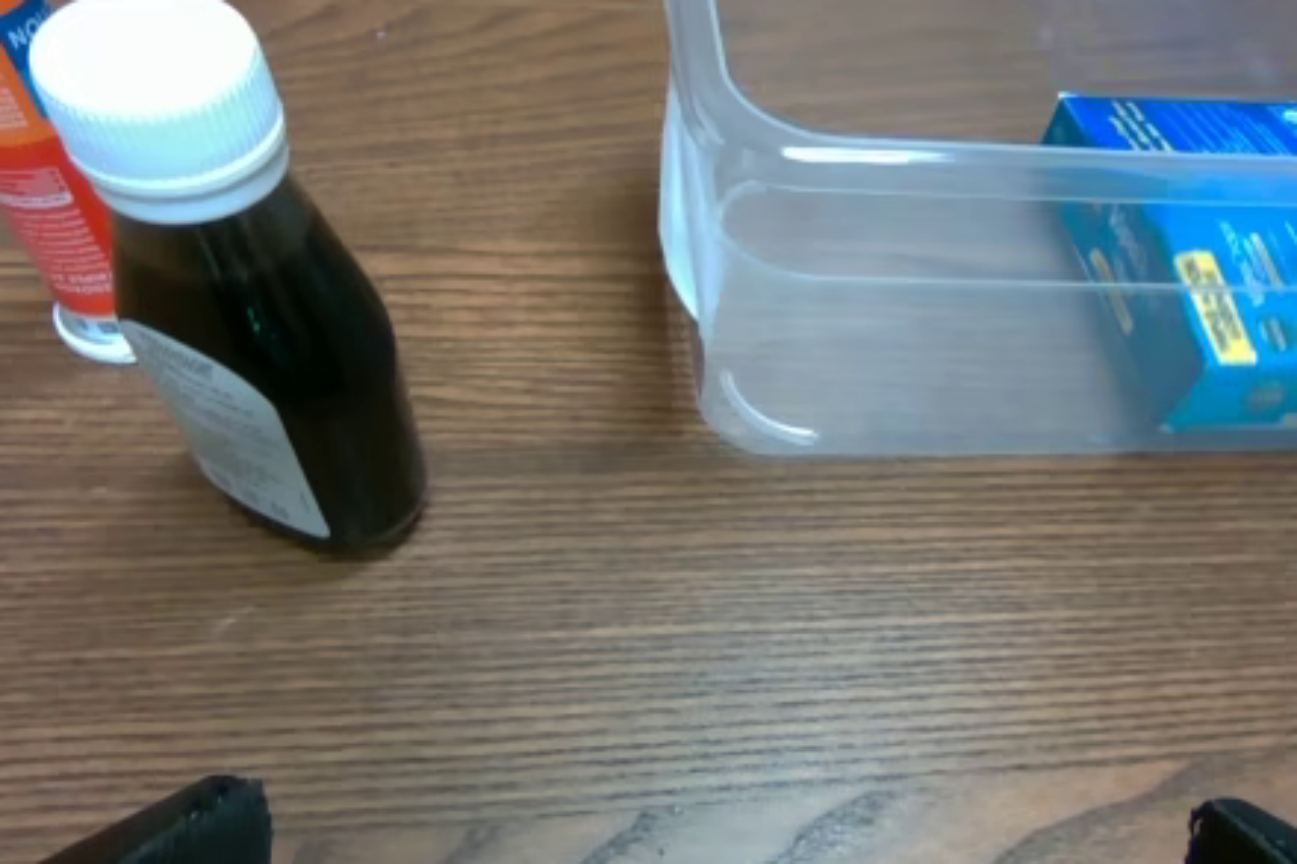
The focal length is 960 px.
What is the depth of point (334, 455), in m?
0.181
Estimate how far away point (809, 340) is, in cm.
21.3
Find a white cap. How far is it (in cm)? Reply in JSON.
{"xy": [151, 78], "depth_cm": 12.7}
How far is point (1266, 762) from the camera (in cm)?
20.9
